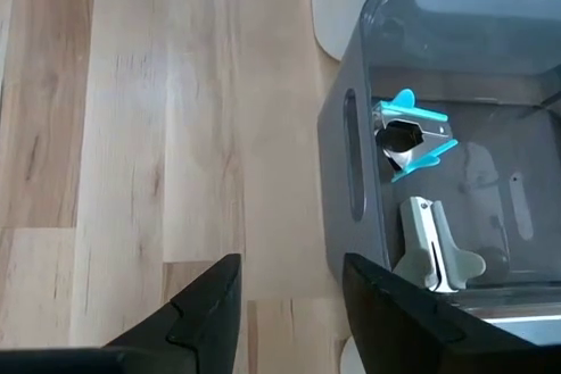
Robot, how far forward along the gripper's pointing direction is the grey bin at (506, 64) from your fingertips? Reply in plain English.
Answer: The fingertips would draw level with the grey bin at (506, 64) after a forward move of 0.154 m.
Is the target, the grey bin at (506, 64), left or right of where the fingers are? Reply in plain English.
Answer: The grey bin at (506, 64) is positioned to the gripper's right.
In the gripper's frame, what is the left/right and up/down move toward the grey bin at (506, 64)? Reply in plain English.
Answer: In the gripper's own frame, pointing the fingers straight at the grey bin at (506, 64) calls for a shift of 0.145 m to the right and 0.059 m up.
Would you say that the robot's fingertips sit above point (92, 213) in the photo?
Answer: No.
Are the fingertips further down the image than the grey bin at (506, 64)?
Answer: Yes.
